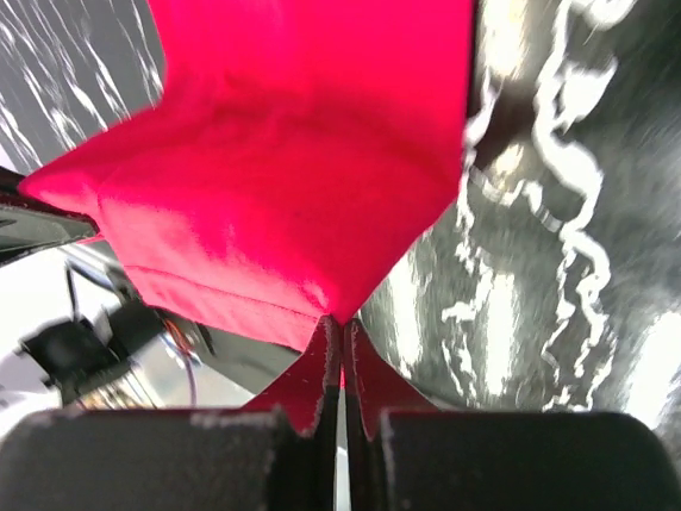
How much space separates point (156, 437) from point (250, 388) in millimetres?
531

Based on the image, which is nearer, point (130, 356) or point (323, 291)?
point (323, 291)

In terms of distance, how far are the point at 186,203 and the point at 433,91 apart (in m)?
0.11

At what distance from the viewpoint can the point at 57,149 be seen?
505mm

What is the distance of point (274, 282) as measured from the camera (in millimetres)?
155

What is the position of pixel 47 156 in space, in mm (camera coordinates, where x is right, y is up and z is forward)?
(-338, 114, 540)

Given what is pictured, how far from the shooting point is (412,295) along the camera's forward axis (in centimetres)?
27.3

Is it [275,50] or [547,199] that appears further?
[275,50]

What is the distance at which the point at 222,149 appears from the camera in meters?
0.21

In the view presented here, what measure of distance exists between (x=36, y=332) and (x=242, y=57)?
0.41 metres

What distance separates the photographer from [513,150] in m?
0.18

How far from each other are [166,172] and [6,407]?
1.229 ft

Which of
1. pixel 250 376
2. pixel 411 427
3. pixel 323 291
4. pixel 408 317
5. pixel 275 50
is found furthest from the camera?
pixel 250 376

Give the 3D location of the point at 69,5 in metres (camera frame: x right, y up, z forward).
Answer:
(-0.190, 0.175, 0.330)

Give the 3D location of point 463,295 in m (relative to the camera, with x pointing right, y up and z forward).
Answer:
(0.065, -0.022, 0.247)

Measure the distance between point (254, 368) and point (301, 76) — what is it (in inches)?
13.76

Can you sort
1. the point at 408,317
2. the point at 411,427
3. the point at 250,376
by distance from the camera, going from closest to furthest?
the point at 411,427 < the point at 408,317 < the point at 250,376

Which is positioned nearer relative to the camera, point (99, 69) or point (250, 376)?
point (99, 69)

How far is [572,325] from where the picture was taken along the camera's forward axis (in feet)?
0.70

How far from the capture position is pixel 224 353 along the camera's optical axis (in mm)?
524

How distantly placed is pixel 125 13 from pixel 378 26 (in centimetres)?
19.5

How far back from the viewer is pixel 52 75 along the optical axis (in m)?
0.41

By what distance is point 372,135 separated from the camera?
8.18 inches
